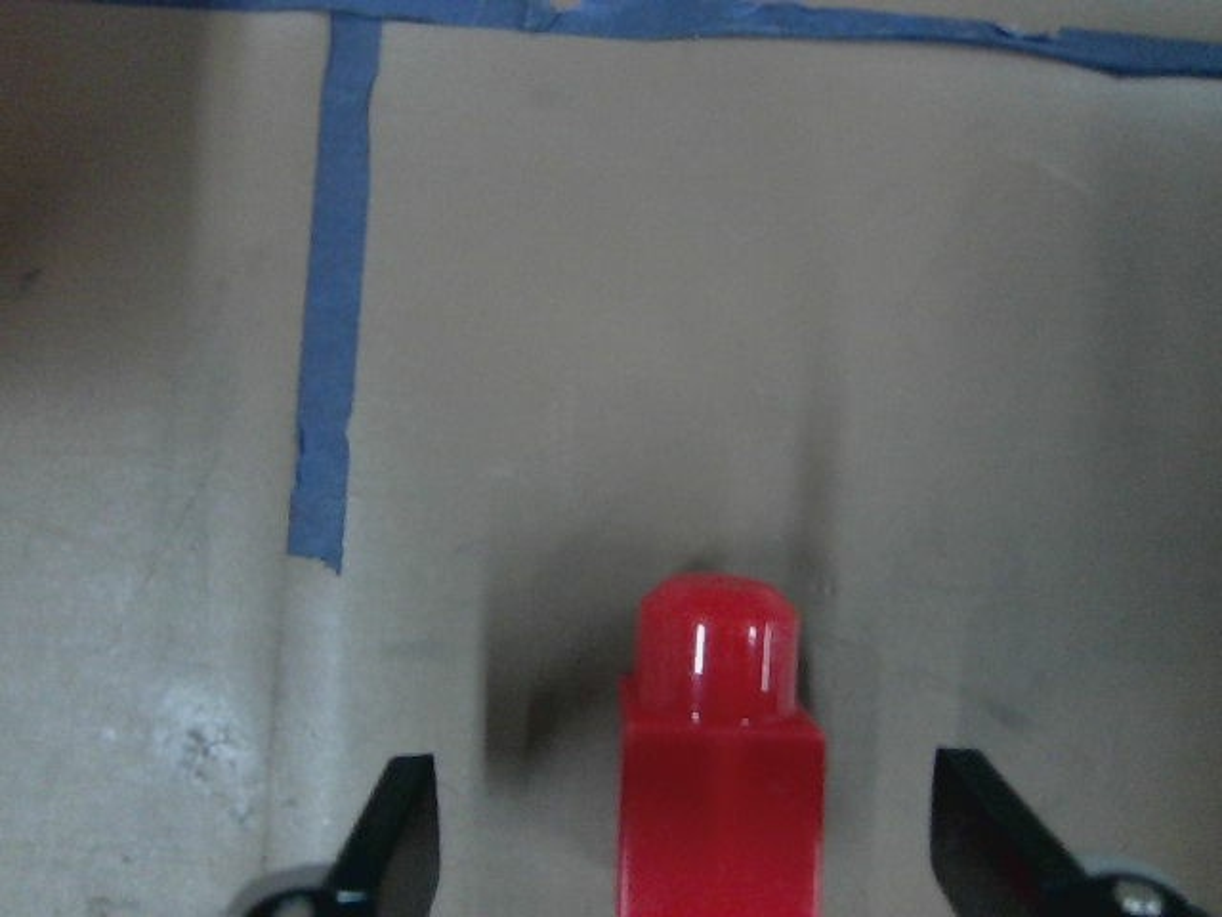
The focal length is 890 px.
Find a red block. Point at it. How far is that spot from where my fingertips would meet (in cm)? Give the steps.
Where the fingertips would meet: pixel (680, 778), depth: about 16.0 cm
Red block: pixel (722, 753), depth: about 13.6 cm
Ahead = object depth - fingertip depth = 13.6 - 16.0 = -2.4 cm
Right of the fingertips: about 0.5 cm
Down from the fingertips: about -1.2 cm
Total distance = sqrt(ahead^2 + right^2 + down^2) = sqrt((-2.4)^2 + 0.5^2 + (-1.2)^2) = 2.7 cm
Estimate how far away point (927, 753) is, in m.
0.168
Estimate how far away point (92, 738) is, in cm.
16.3
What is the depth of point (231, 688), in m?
0.164
